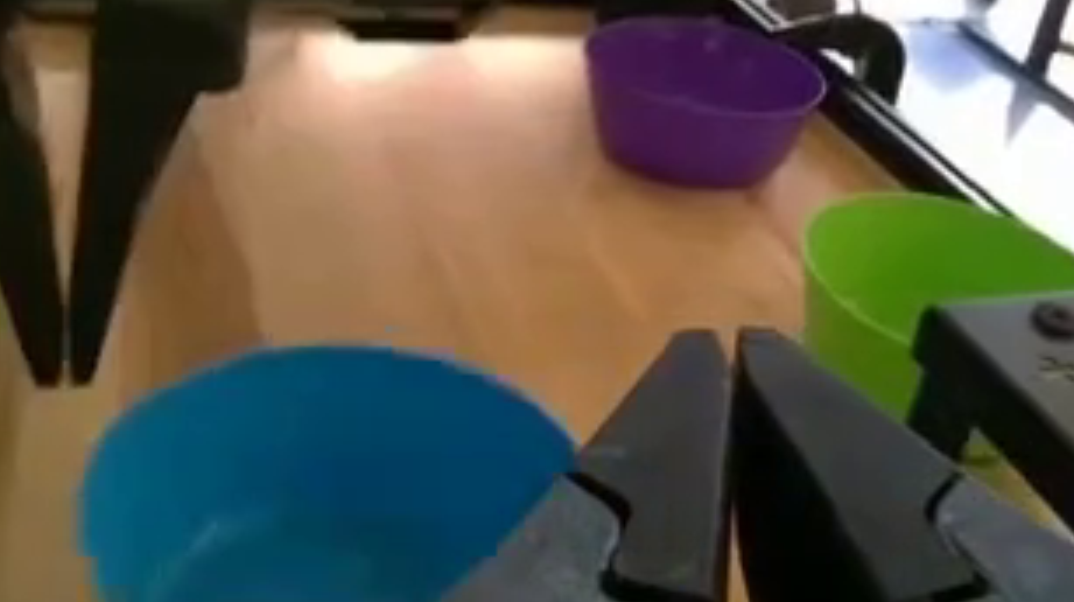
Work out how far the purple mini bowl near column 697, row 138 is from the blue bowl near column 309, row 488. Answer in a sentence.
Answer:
The blue bowl near column 309, row 488 lies at a distance from the purple mini bowl near column 697, row 138 of about 267 mm.
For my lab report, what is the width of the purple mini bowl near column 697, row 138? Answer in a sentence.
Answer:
The real width of the purple mini bowl near column 697, row 138 is roughly 110 mm.
